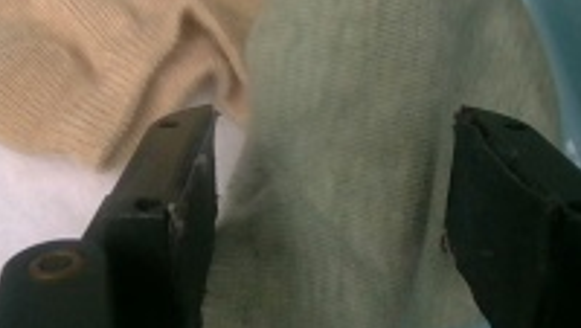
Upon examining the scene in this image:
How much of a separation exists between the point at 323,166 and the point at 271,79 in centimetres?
1.7

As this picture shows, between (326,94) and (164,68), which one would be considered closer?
(326,94)

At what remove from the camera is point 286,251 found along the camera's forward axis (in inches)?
4.00

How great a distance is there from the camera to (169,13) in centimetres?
12.7

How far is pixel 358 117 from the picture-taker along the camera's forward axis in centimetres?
10.2

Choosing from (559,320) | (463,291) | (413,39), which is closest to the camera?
(559,320)

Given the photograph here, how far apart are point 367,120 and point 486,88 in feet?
0.12

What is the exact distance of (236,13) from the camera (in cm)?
13.4

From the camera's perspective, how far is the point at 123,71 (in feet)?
0.40

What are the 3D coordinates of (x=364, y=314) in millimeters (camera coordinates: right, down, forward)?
(12, 24, 103)

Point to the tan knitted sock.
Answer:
[79, 30]

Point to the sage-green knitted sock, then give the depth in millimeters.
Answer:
(370, 161), 104 millimeters

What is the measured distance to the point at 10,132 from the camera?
0.406 ft

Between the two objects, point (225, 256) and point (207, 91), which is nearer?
point (225, 256)

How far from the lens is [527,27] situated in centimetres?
13.0

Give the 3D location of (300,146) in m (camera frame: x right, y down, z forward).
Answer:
(0.002, -0.003, 0.106)

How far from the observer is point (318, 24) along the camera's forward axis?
101 mm
